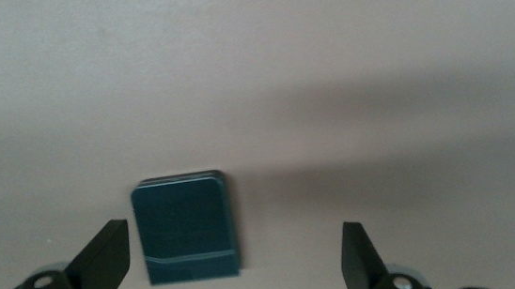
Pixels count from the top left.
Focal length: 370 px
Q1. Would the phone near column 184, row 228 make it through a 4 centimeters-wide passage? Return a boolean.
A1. false

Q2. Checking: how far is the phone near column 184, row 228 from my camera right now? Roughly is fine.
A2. 27 centimeters

